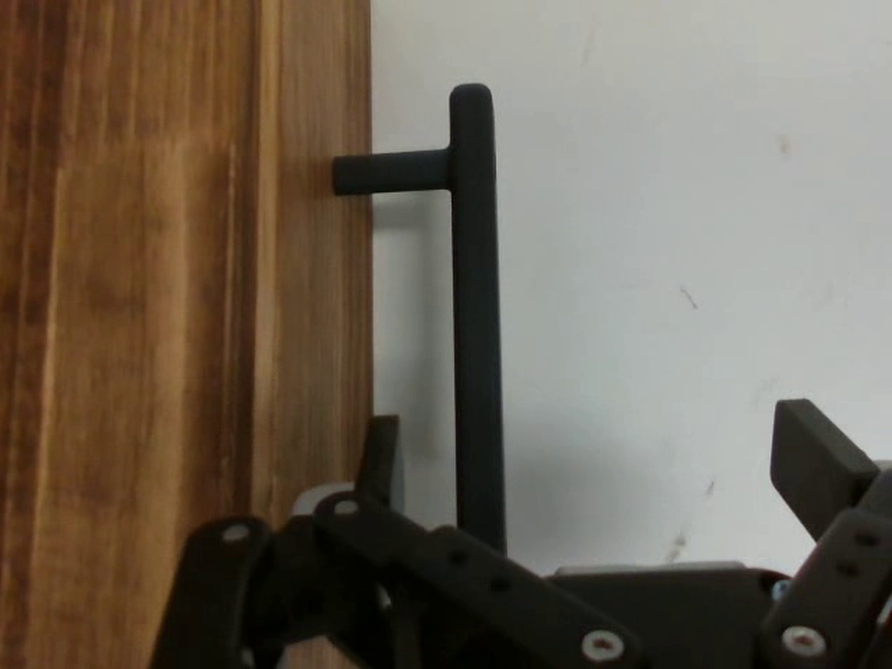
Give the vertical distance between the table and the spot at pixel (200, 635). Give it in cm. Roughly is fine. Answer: 23 centimetres
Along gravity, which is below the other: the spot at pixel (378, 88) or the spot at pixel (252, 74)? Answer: the spot at pixel (378, 88)
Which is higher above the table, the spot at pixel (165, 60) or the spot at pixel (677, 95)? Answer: the spot at pixel (165, 60)
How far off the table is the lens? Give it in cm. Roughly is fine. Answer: 33 centimetres
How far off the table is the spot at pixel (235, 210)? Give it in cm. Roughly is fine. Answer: 13 centimetres
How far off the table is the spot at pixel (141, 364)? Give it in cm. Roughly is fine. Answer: 13 centimetres
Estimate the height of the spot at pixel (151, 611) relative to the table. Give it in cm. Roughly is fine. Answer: 13 centimetres
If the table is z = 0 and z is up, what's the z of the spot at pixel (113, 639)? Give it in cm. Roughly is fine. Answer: 14 centimetres
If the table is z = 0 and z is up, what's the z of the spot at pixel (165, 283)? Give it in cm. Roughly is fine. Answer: 13 centimetres
